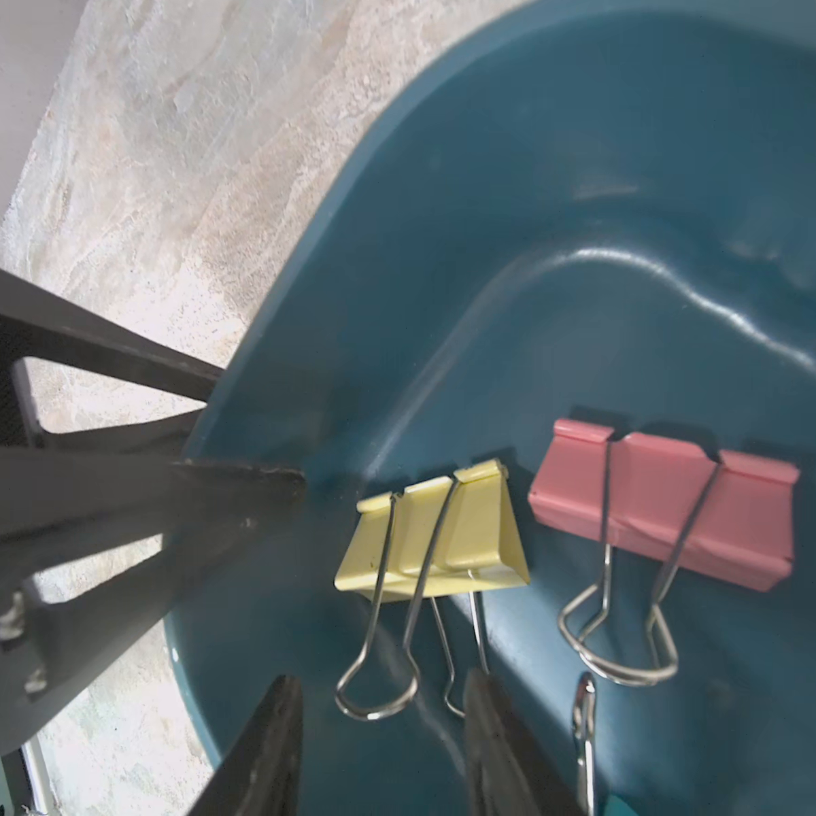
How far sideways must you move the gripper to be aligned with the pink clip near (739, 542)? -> right by 7.2 centimeters
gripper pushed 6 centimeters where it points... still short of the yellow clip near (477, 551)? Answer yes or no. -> no
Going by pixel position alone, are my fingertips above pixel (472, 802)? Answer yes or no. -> yes
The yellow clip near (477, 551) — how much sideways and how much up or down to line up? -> right by 2.3 centimeters, up by 1.0 centimeters
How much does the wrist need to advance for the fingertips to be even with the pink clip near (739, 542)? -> around 1.2 centimeters
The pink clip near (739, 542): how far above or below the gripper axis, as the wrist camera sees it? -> up by 2.7 centimeters
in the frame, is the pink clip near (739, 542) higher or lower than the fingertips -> higher
